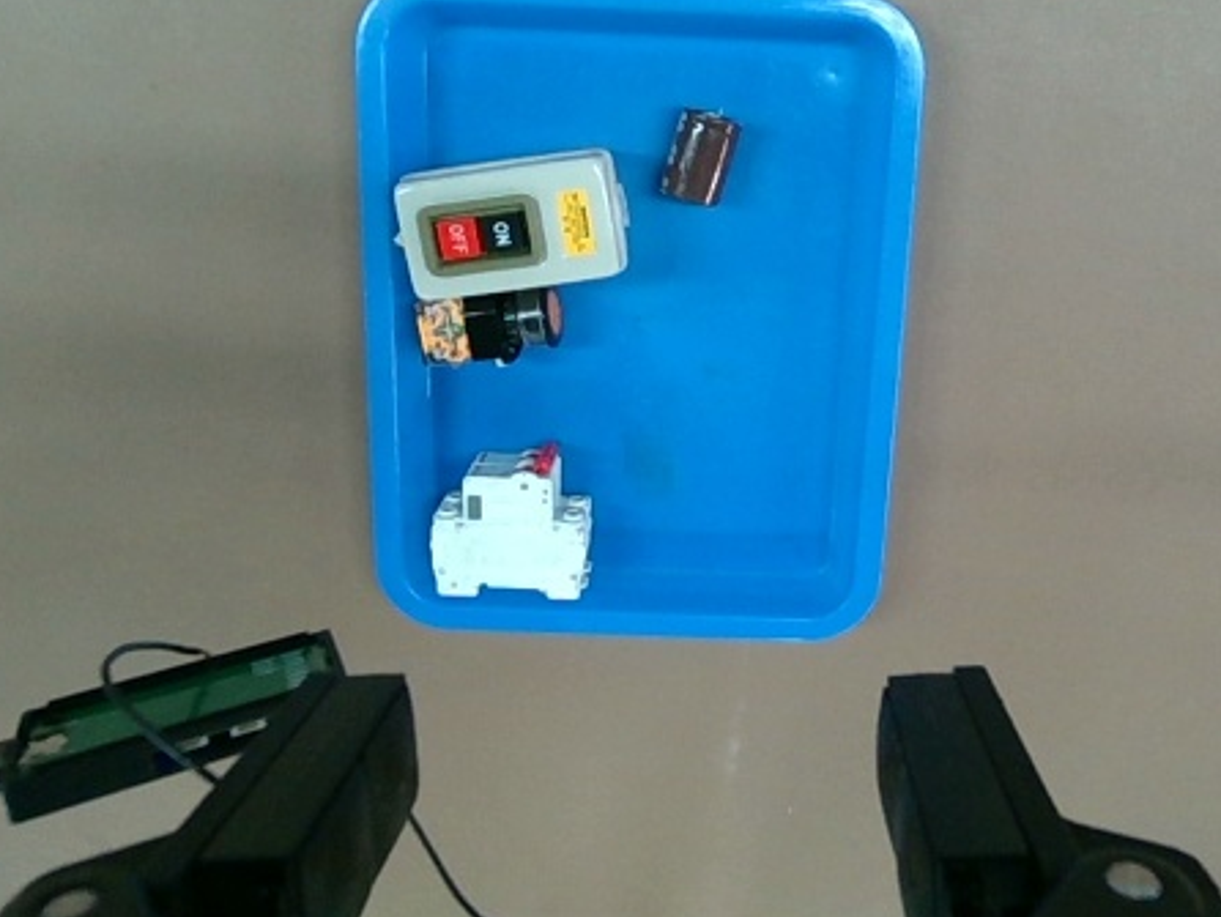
Find the true width of the cream plastic switch box at pixel (x=507, y=225). Answer in centimetres.
Answer:
Roughly 5.9 centimeters
Could you tell me how long the cream plastic switch box at pixel (x=507, y=225) is in the real world, in centimetres?
Answer:
Roughly 10.5 centimeters
Could you tell me how far apart the blue tray at pixel (x=715, y=395) and the cream plastic switch box at pixel (x=507, y=225) really are, in centimetres?
Answer:
Roughly 14.8 centimeters
what is distance of the cream plastic switch box at pixel (x=507, y=225) to the camera
Answer in centimetres.
Answer:
Roughly 48.2 centimeters
